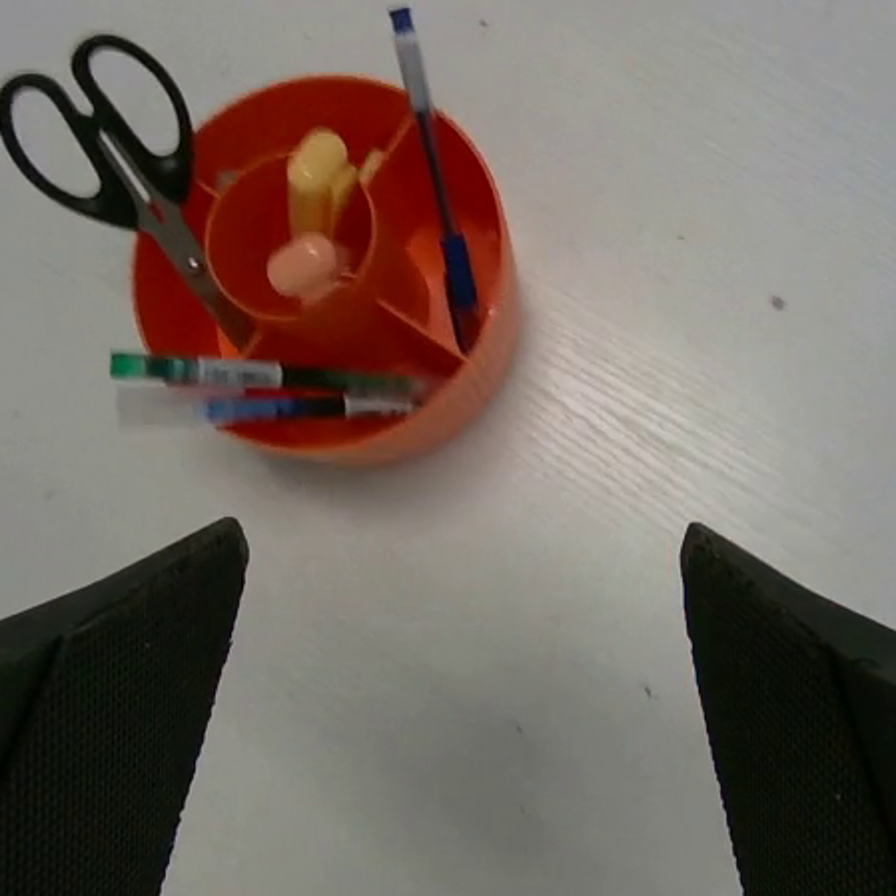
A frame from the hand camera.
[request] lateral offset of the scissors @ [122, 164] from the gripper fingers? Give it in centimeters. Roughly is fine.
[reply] About 14 centimeters left, I think.
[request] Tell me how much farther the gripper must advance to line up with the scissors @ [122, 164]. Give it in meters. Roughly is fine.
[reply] About 0.19 meters, forward only.
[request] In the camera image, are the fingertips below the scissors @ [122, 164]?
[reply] Yes.
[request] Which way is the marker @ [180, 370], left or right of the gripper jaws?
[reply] It's left for the marker @ [180, 370].
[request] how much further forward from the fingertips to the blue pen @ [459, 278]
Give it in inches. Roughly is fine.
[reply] About 7 inches.
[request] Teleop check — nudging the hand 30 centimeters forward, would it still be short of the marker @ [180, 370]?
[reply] no
